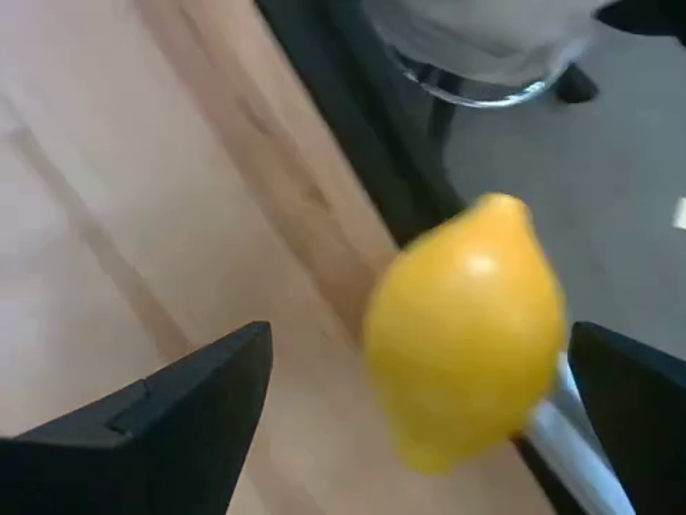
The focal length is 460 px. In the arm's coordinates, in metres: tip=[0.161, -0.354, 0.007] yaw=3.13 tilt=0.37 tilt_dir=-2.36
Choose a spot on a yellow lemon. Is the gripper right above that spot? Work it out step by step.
Yellow lemon: at (463, 332)
Spot straight below the gripper: (430, 342)
Gap right in the image ~ 0.000 m
Gap up in the image ~ 0.007 m
Image right, in the arm's axes = (cos(yaw), sin(yaw)) = (cos(3.13), sin(3.13)) = (-1.000, 0.012)
Image up, in the arm's axes = (-sin(yaw), cos(yaw)) = (-0.012, -1.000)
Move = gap right * image right + gap up * image up = 0.000 * (-1.000, 0.012) + 0.007 * (-0.012, -1.000) = (0.000, -0.007) m
New position = tip + move = (0.161, -0.354) + (0.000, -0.007) = (0.161, -0.361) m
Distance to move = sqrt(0.000**2 + (-0.007)**2) = 0.007 m
Lined up (within 0.02 m)? 0.007 < 0.02, so yes
